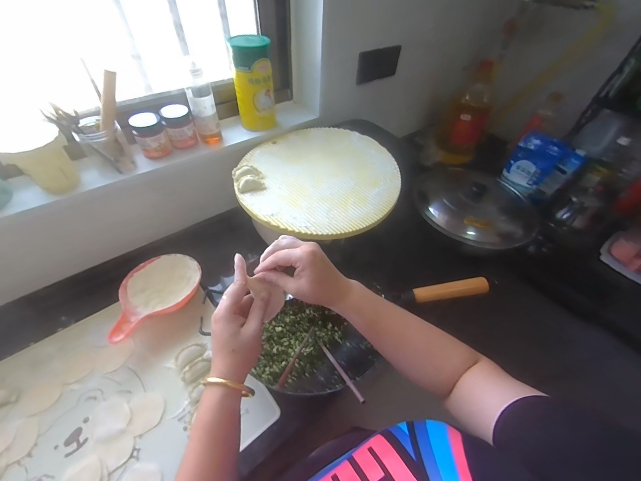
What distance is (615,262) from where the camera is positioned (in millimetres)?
817

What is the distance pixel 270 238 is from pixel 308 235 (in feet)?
0.743

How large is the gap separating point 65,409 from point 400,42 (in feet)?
5.564

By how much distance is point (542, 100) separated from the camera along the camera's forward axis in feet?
2.977

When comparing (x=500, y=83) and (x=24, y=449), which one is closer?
(x=24, y=449)

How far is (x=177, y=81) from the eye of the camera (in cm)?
80.3

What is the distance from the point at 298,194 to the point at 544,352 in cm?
91.5

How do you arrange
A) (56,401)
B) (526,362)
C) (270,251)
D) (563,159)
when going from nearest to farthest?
1. (270,251)
2. (56,401)
3. (563,159)
4. (526,362)

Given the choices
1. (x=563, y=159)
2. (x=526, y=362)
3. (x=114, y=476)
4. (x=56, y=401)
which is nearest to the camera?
(x=114, y=476)

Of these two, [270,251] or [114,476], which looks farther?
[114,476]

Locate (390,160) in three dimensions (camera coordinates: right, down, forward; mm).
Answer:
(176, -201, 721)

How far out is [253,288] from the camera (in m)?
0.356

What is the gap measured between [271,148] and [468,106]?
0.705 m

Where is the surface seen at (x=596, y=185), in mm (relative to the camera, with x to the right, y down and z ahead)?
(904, -181, 931)

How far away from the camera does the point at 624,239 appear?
0.858 metres

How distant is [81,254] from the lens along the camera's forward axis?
73.6 cm

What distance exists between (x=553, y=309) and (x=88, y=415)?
1.127 meters

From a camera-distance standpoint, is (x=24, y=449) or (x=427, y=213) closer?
(x=24, y=449)

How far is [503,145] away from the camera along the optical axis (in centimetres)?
113.8

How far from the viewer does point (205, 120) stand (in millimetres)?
691

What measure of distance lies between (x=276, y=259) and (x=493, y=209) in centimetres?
69.9

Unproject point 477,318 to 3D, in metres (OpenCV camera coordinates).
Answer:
(0.558, 0.280, 1.016)

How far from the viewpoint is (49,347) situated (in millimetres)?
599
